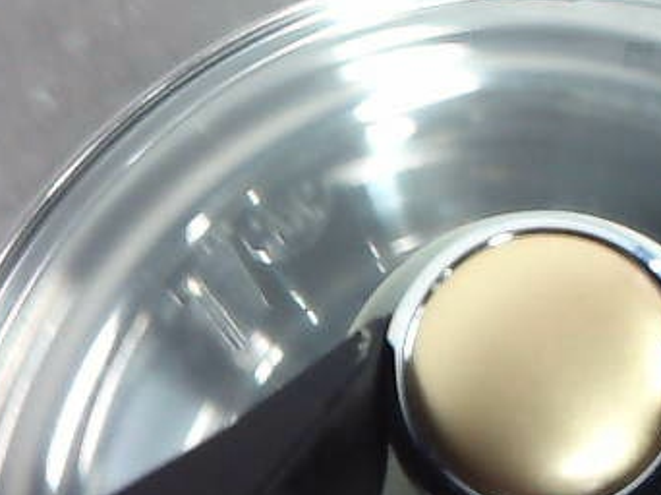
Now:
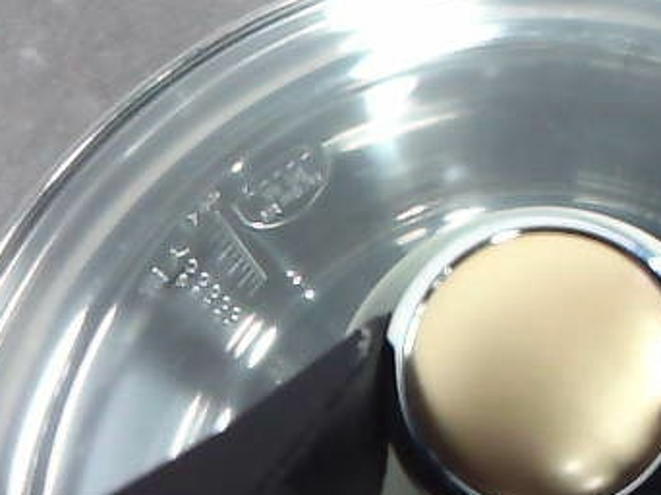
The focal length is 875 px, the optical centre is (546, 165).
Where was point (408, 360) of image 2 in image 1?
moved
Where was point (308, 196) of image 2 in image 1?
[309, 230]
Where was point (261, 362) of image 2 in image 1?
[266, 382]
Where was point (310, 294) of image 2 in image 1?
[310, 320]
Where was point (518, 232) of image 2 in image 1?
moved
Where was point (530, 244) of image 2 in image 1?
moved
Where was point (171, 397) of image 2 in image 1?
[185, 413]
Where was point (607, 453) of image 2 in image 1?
moved
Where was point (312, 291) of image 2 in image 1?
[312, 316]
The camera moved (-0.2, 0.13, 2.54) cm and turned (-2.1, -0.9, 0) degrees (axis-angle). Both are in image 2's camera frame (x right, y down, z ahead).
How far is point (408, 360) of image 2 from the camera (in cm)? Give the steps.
In image 1: it moved, so can't triangulate
Depth ~ 11.0 cm
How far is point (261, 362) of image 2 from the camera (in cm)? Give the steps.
In image 1: (266, 382)
Lens distortion: small
Corrected for the turn = (266, 382) rotated by (2.1, 0.9, 0) degrees = (283, 347)
Shift in x = 283 - 261 = 22 px
Pixels from centre = 283 - 546 = -263 px
Depth = (focal length * move right - pixels from centre * move ahead) / shift = (875 * (-0.2) - (-263) * 2.54) / 22 = (-175 - (-668.02)) / 22 = 493.02 / 22 = 22.4 cm
